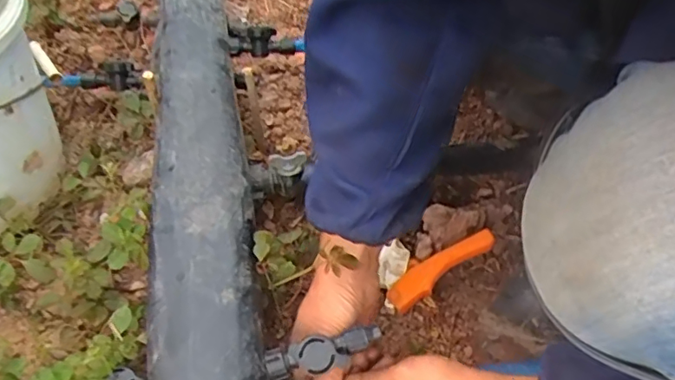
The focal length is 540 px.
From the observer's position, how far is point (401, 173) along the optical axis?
0.443 m

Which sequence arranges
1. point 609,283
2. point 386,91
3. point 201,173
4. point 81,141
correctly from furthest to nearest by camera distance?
point 81,141 > point 201,173 > point 386,91 > point 609,283

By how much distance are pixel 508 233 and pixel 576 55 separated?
0.220 metres

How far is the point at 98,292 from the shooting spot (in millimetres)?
499

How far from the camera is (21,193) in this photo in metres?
0.593

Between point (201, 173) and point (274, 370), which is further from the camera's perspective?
point (201, 173)

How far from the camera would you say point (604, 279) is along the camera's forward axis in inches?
7.97

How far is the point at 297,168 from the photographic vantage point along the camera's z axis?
0.606 meters

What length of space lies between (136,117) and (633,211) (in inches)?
24.12

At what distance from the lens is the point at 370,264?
1.600 ft

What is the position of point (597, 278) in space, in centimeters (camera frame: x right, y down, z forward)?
(9.8, 3.3, 20.5)

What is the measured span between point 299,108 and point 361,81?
33.8cm

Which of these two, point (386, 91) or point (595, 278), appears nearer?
point (595, 278)

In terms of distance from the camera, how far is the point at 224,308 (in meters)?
0.443

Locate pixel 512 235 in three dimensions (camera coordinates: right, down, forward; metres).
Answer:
(0.199, 0.052, 0.620)

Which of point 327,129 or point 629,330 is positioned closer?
point 629,330

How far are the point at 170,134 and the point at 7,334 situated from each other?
266 millimetres

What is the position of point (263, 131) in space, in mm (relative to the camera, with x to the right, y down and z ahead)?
(-98, -77, 720)

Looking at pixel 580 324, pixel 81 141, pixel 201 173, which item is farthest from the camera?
pixel 81 141

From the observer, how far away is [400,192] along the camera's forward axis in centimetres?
44.3

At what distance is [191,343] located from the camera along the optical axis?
0.423m

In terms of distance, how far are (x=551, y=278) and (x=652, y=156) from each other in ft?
0.223

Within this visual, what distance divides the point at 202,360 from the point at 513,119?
1.758 ft
